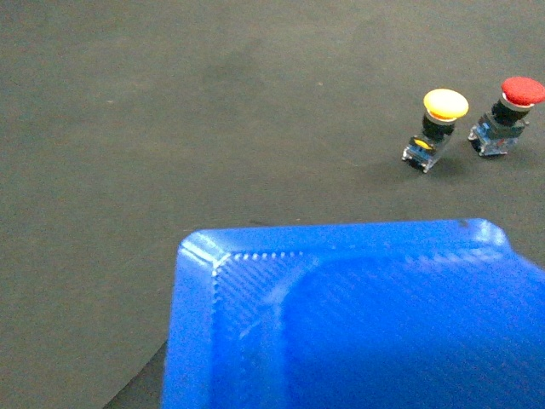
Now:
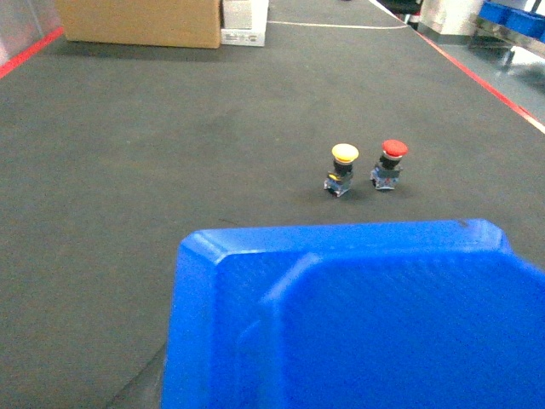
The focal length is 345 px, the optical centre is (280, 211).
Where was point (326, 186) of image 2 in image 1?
[406, 155]
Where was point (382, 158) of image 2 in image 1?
[499, 107]
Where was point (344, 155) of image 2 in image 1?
[445, 109]
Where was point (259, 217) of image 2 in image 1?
[311, 215]
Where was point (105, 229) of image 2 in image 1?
[81, 249]
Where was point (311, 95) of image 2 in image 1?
[356, 14]
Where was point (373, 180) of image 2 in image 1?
[474, 141]
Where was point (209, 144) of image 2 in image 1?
[224, 97]
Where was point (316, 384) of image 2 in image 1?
on the gripper
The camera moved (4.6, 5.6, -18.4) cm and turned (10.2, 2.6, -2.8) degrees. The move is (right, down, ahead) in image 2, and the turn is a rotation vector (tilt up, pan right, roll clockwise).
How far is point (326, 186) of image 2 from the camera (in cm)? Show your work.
Match in image 1: (406, 155)
Lens distortion: small
With the camera's turn undone = (406, 155) rotated by (-10.2, -2.6, 2.8) degrees = (388, 223)
Disparity in x = 388 - 326 = 62 px
Pixels from centre = 388 - 280 = 108 px
Depth = (focal length · move right - pixels from centre · move ahead) / disparity = (345 · 4.6 - 108 · (-18.4)) / 62 = (1587 - (-1987.2)) / 62 = 3574.2 / 62 = 57.6 cm
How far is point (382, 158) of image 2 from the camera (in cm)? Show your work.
Match in image 1: (499, 107)
Lens distortion: small
With the camera's turn undone = (499, 107) rotated by (-10.2, -2.6, 2.8) degrees = (474, 183)
Disparity in x = 474 - 382 = 92 px
Pixels from centre = 474 - 280 = 194 px
Depth = (focal length · move right - pixels from centre · move ahead) / disparity = (345 · 4.6 - 194 · (-18.4)) / 92 = (1587 - (-3569.6)) / 92 = 5156.6 / 92 = 56.1 cm
